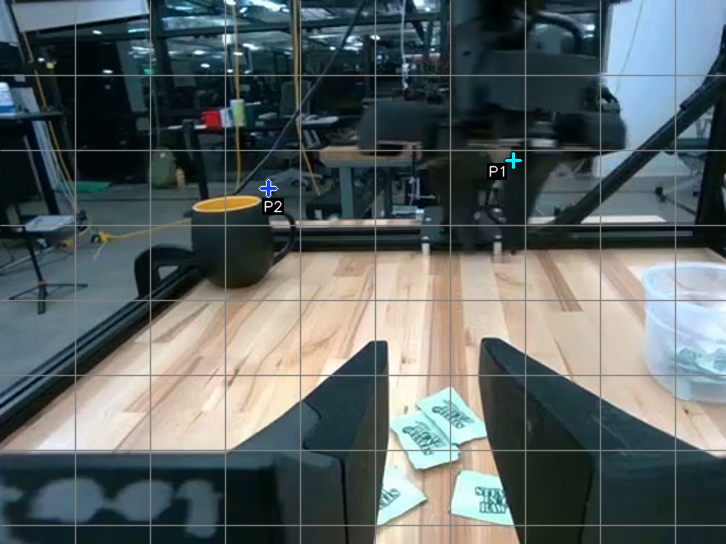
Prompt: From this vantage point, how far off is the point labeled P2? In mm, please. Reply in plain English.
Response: 3956 mm, roughly.

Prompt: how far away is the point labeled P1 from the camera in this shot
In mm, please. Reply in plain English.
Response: Depth: 353 mm.

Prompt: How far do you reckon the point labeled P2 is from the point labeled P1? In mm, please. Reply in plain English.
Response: Around 3748 mm.

